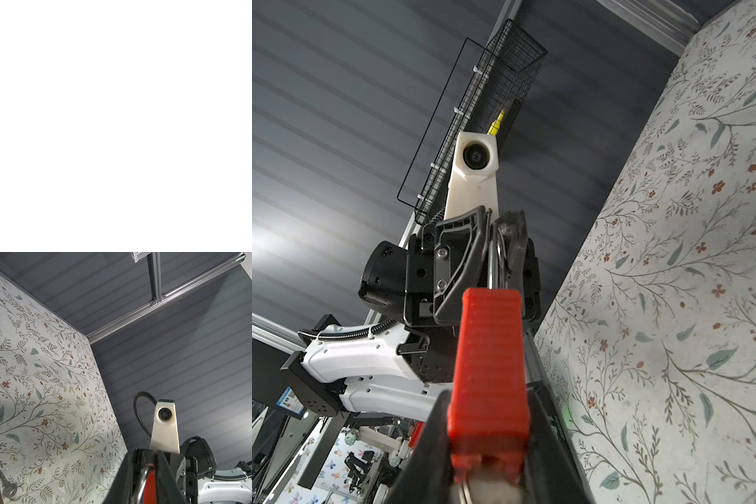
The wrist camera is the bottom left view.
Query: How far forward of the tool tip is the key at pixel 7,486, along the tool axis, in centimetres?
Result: Roughly 6.8 centimetres ahead of the tips.
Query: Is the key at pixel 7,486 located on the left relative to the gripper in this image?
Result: yep
